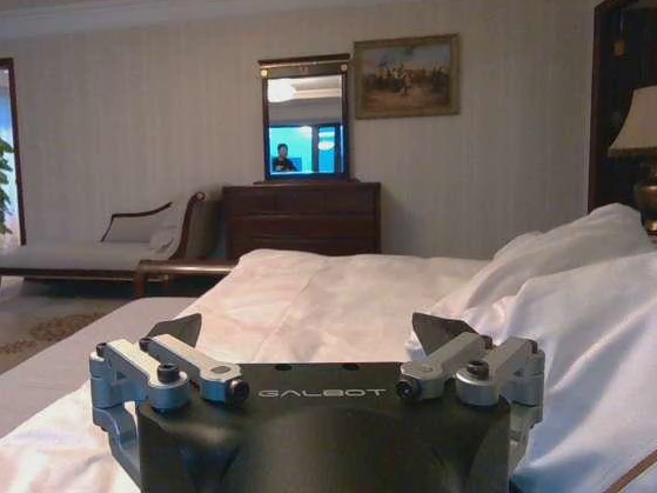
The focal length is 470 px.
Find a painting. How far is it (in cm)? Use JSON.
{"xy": [407, 75], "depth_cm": 351.5}
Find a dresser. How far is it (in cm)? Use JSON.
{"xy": [321, 217], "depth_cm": 325.5}
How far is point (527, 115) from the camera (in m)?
3.397
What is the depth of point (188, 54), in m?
3.781
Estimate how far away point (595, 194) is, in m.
3.241
